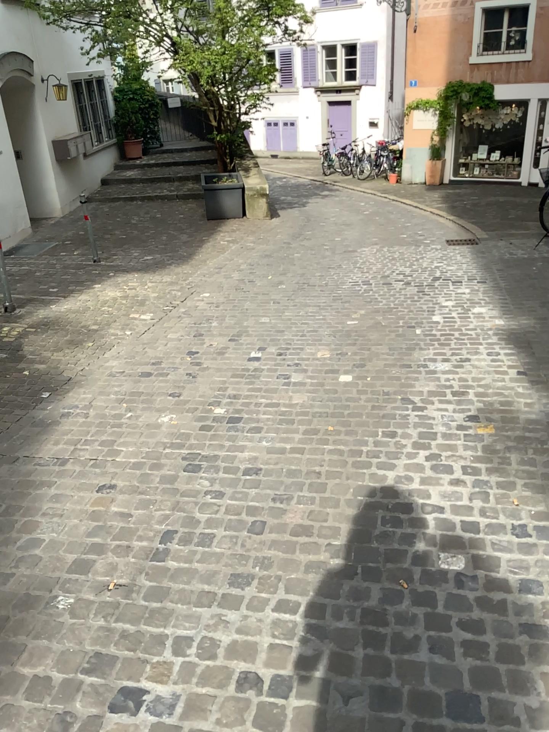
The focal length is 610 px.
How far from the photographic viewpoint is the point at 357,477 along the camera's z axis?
2.74 m

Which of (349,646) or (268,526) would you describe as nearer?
(349,646)

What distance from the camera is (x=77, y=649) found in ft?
6.31

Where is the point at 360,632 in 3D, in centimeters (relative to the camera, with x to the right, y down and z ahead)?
(27, 86, 191)

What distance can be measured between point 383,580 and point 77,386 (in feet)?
8.26

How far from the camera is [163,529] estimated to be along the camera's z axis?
248 cm

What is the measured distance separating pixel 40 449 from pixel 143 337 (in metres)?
1.68

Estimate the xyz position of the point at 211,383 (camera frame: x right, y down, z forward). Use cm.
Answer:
(-39, 16, 386)

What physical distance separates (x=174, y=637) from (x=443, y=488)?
4.21 ft

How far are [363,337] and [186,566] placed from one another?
8.65ft

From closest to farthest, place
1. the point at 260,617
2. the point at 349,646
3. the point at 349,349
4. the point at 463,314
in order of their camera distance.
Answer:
the point at 349,646 → the point at 260,617 → the point at 349,349 → the point at 463,314

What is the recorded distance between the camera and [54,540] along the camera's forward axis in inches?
96.6

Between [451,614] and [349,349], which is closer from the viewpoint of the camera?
[451,614]

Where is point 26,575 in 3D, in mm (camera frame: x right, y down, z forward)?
(-926, 811, 2268)

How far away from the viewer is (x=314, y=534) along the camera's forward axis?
238 cm

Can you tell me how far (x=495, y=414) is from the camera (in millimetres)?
3205

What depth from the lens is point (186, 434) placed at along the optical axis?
10.6 ft

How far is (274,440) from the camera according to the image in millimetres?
3115

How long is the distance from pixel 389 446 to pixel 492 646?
48.8 inches

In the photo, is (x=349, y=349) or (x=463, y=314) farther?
(x=463, y=314)

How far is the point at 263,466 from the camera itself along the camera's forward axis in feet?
9.47

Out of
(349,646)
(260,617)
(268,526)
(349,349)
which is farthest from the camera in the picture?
(349,349)

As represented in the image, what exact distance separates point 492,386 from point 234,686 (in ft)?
7.88
